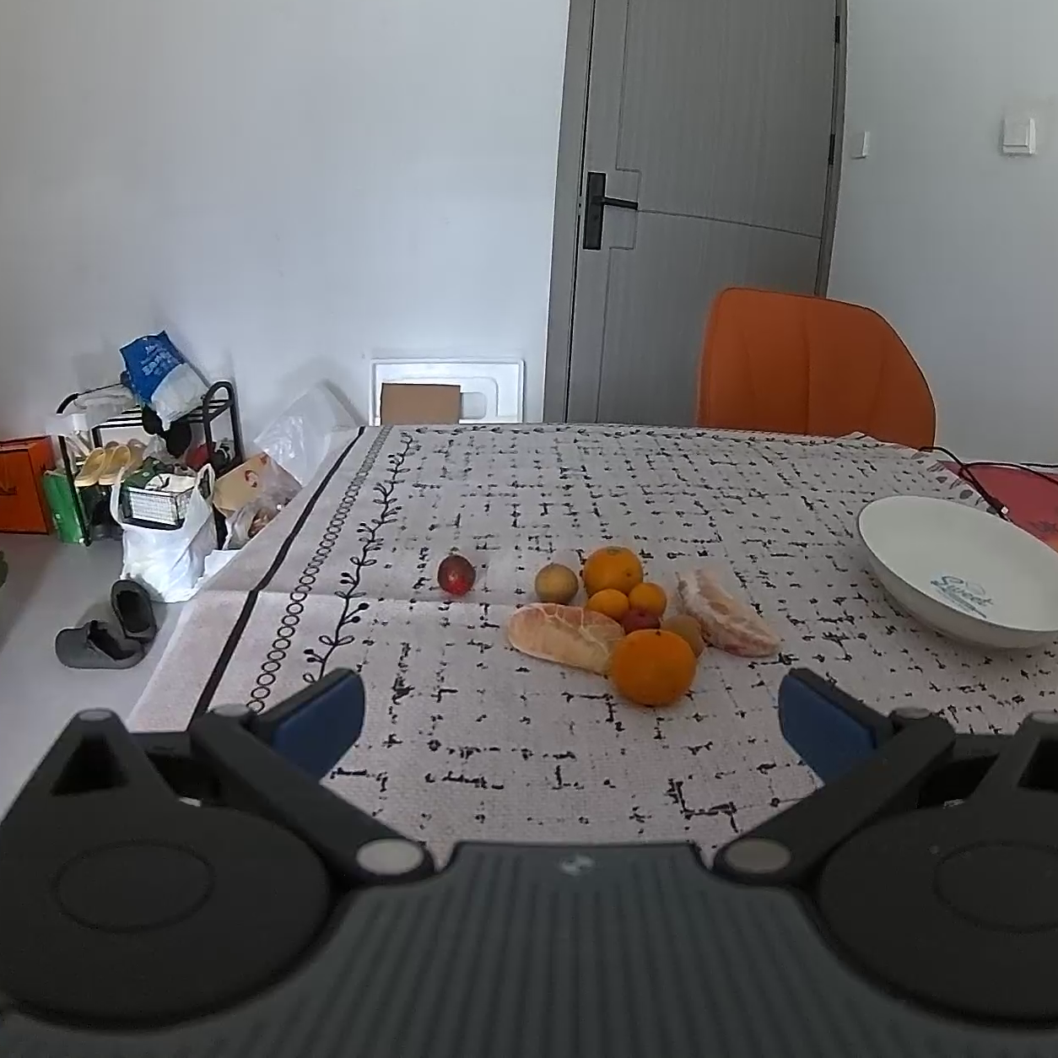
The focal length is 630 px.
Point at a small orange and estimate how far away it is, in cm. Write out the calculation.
Position in the image: (654, 663)
Opposite edges: (610, 659), (693, 675)
Size in pixels = √((693 − 610)² + (675 − 659)²) = 85 px
Actual size ≈ 4.3 cm
Distance = focal length × actual size / size in pixels = 630 × 4.3 / 85 = 31.9 cm
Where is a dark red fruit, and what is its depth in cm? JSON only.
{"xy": [456, 572], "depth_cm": 38.4}
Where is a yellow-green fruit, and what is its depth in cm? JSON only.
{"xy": [555, 584], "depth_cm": 38.6}
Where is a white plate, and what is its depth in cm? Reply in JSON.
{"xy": [953, 564], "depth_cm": 45.6}
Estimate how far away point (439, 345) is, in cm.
180.5
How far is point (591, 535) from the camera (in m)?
0.465
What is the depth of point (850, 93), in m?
1.487
